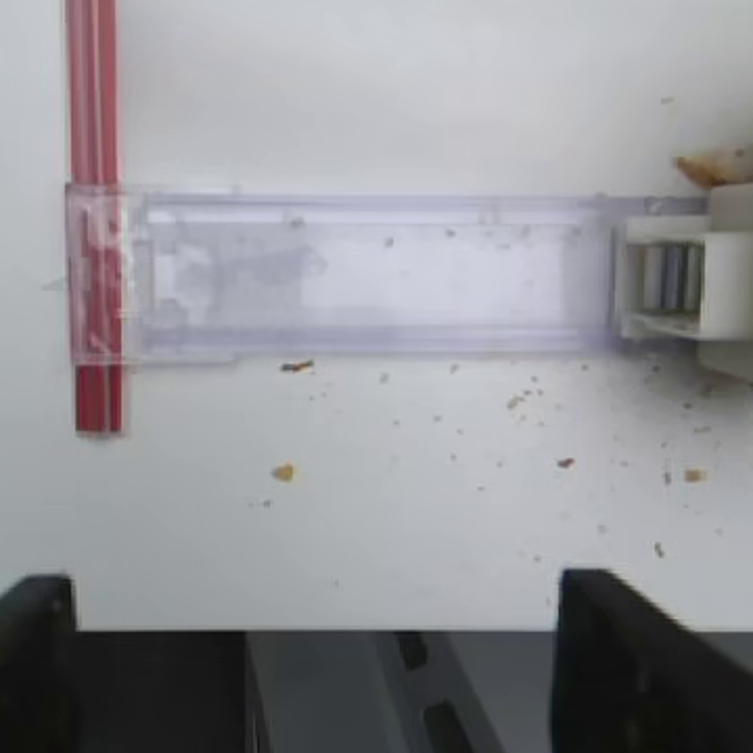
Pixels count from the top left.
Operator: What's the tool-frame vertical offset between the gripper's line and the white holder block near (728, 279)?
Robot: 0.023 metres up
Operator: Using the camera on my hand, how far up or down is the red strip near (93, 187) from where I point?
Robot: 0.034 metres up
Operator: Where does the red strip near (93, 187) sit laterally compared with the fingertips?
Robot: 0.047 metres to the left
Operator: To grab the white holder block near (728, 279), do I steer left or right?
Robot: right
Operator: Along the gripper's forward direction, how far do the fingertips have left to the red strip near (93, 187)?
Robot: 0.123 metres
